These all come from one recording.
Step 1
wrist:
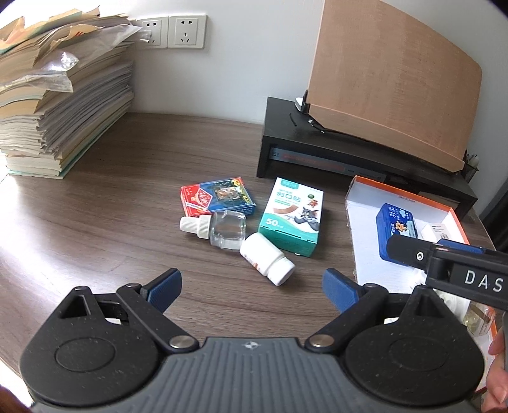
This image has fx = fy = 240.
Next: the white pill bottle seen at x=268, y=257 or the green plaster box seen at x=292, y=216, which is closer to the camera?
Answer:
The white pill bottle.
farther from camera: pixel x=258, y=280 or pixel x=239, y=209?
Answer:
Pixel x=239, y=209.
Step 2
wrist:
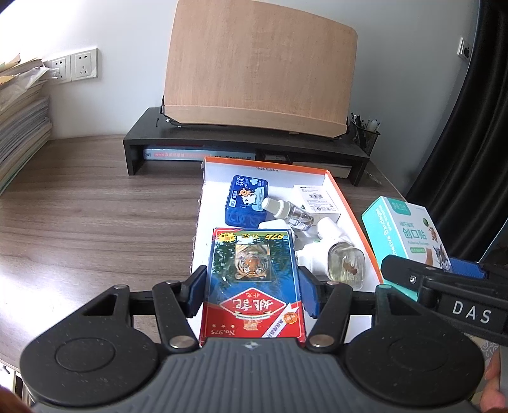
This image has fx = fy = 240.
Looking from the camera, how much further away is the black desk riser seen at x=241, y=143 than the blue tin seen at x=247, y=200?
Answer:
About 5.9 centimeters.
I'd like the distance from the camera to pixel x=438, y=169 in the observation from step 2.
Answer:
About 65.0 centimeters.
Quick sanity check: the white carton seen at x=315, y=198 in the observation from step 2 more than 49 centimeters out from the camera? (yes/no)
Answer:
No.
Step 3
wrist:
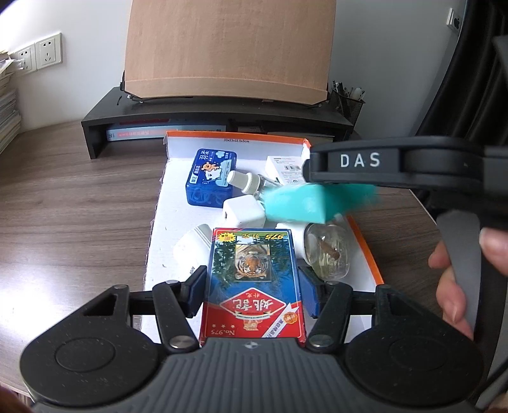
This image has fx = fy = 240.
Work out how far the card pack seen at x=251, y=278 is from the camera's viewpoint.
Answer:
About 13.7 centimeters.
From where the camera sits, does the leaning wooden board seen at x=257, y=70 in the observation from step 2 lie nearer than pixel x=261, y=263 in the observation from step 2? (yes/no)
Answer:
No.
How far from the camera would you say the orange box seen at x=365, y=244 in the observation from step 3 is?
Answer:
About 23.4 centimeters.
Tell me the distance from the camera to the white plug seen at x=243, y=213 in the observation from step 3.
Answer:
About 26.0 centimeters.
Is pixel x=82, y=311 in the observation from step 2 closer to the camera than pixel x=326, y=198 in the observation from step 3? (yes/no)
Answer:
Yes.
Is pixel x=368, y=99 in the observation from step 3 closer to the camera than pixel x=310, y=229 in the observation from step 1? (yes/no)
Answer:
No.
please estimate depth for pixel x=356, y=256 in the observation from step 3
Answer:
About 23.8 centimeters.
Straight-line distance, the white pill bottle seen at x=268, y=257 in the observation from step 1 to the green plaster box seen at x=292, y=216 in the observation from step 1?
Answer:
About 6.8 centimeters.
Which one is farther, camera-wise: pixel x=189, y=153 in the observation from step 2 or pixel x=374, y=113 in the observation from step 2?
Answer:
Pixel x=374, y=113 in the observation from step 2.
